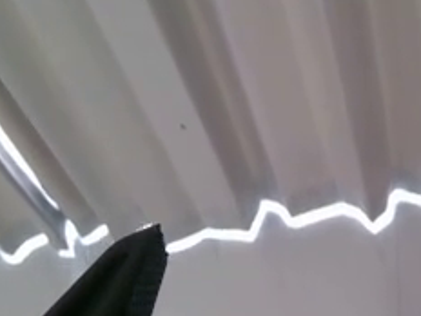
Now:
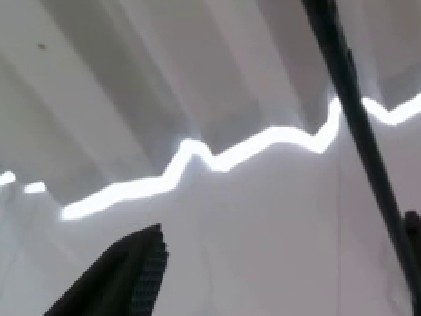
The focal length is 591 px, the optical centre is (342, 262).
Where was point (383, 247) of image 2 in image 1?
out of view
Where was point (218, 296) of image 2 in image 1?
out of view
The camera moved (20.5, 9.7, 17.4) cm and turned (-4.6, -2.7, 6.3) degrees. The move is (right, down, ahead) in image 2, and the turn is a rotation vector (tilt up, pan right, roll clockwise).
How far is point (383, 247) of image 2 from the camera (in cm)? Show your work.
Same point in image 1: out of view, so can't triangulate
Depth ≈ 102.6 cm
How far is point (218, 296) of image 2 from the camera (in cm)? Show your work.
Same point in image 1: out of view, so can't triangulate
Depth ≈ 105.8 cm
